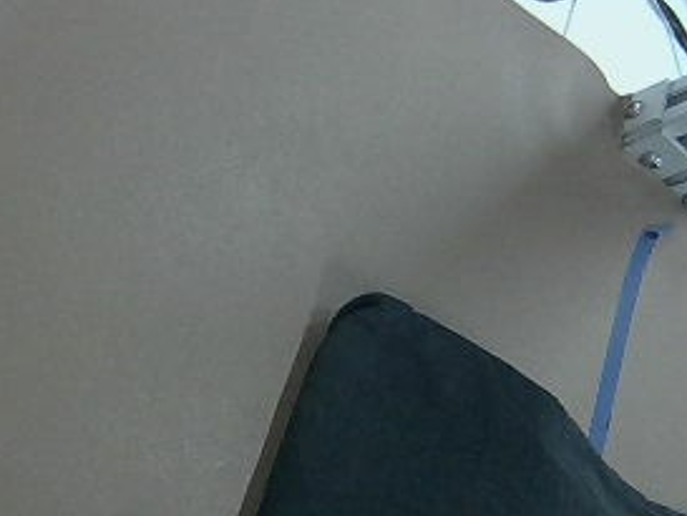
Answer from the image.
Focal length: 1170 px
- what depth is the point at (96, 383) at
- 0.366 m
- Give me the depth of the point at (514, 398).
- 0.477 m
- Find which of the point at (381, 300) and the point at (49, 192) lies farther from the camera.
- the point at (381, 300)
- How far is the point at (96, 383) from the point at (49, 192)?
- 0.065 m
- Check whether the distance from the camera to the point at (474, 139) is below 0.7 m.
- yes
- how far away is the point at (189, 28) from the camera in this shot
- 0.432 m
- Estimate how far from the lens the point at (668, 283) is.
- 0.575 m
